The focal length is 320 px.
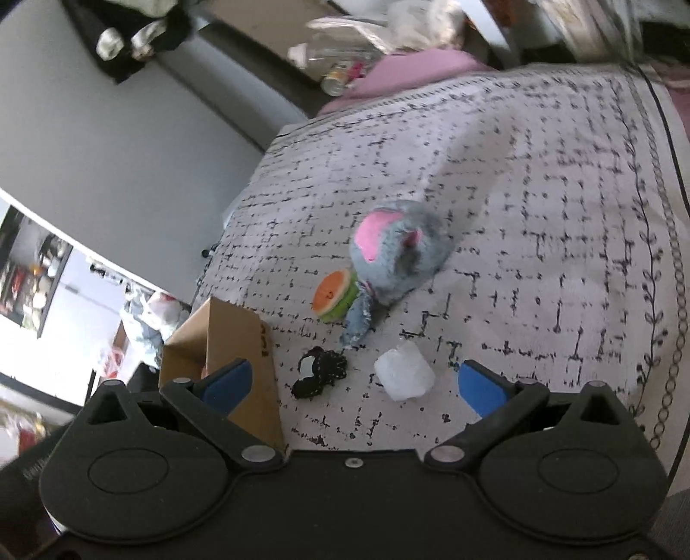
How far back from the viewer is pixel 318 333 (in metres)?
0.37

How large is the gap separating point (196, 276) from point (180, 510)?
5.308 feet

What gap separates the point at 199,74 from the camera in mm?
1156

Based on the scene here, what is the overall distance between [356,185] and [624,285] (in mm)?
361

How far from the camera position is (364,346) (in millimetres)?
312

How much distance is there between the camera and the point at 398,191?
1.274 feet

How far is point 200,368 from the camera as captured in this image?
453 millimetres

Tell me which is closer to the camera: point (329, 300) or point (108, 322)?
point (329, 300)

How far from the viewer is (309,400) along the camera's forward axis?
1.068ft

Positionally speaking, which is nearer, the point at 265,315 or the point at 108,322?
the point at 265,315

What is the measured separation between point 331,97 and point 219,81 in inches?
34.22

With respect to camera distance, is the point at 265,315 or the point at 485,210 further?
the point at 265,315

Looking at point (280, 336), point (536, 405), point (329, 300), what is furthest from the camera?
point (280, 336)

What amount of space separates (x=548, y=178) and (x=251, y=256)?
0.46 m

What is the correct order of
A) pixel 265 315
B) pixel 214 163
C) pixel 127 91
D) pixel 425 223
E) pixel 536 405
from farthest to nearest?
pixel 214 163
pixel 127 91
pixel 265 315
pixel 425 223
pixel 536 405

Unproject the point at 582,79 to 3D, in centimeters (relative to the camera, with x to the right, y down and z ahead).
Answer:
(29.8, -26.8, 27.5)

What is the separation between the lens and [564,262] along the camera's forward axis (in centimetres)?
23.2

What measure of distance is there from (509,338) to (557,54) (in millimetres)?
828

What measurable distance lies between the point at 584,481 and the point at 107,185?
1.59m

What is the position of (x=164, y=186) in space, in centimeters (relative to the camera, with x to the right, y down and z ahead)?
(-89.2, -46.2, 128.3)

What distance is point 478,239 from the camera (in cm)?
28.4

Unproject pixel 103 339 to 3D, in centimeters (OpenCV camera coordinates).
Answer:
(-202.4, 44.6, 199.9)

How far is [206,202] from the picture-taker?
57.71 inches
